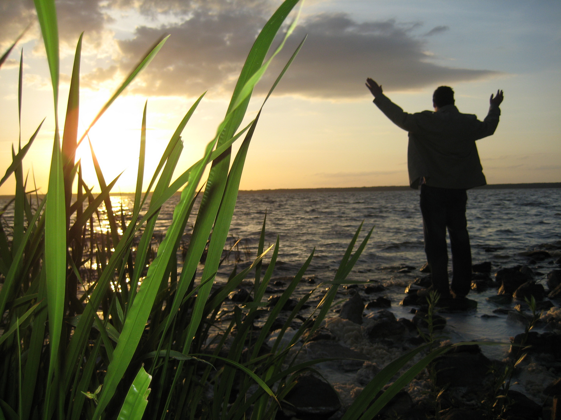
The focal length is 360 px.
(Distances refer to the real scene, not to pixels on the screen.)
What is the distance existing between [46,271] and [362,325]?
132 inches

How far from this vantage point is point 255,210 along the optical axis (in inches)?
1013

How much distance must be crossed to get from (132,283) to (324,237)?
10.5m

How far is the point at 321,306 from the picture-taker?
0.99 meters

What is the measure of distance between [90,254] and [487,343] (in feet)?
3.03

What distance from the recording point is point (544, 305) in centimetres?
386

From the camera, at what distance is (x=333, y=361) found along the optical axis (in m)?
2.52

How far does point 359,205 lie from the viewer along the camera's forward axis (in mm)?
30047

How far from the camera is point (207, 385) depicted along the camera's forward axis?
2.01m

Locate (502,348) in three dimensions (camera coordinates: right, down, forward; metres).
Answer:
(1.58, 0.99, 2.55)

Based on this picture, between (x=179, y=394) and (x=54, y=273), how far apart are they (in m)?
0.73

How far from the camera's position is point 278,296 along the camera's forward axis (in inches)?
185

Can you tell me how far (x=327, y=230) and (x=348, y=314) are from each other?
9175 millimetres

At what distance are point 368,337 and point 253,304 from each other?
2578mm

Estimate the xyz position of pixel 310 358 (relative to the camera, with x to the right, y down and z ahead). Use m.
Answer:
(0.21, 1.06, 2.55)

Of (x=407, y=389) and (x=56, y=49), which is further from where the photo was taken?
(x=407, y=389)

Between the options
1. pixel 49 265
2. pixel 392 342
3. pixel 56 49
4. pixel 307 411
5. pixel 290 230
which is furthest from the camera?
pixel 290 230

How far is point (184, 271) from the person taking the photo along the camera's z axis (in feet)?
1.34

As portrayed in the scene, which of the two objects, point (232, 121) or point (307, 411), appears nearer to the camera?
point (232, 121)

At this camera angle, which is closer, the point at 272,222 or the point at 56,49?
the point at 56,49

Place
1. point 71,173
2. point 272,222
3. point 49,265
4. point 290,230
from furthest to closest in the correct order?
point 272,222
point 290,230
point 71,173
point 49,265

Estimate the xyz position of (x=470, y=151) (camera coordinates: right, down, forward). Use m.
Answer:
(1.98, -0.61, 3.74)

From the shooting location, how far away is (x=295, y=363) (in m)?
2.40
